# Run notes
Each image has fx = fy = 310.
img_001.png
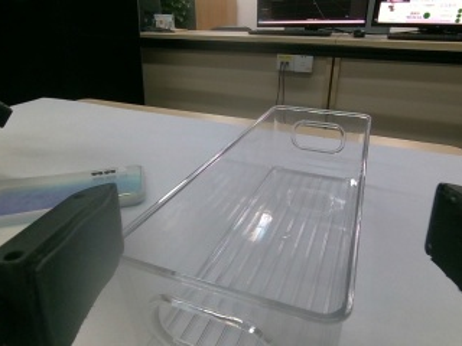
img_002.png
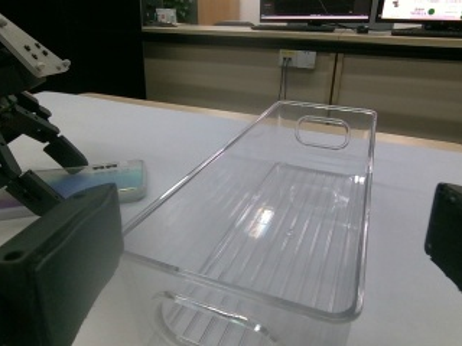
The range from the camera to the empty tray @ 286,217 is 27cm.
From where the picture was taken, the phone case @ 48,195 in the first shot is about 32cm away.
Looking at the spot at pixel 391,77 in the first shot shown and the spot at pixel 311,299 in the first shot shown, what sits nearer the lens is the spot at pixel 311,299 in the first shot shown.
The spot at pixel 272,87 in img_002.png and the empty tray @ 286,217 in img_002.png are 136cm apart.
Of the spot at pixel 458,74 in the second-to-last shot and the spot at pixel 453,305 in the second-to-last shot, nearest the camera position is the spot at pixel 453,305 in the second-to-last shot.
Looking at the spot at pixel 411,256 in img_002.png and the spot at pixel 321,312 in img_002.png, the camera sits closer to the spot at pixel 321,312 in img_002.png.
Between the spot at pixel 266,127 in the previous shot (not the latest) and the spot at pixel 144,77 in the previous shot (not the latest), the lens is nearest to the spot at pixel 266,127 in the previous shot (not the latest).
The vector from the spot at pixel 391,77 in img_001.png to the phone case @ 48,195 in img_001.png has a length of 142cm.
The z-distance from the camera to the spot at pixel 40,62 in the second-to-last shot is 114cm.
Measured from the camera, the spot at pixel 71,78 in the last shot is 129cm away.
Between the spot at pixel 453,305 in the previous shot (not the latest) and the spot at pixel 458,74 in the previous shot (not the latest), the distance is 140cm.
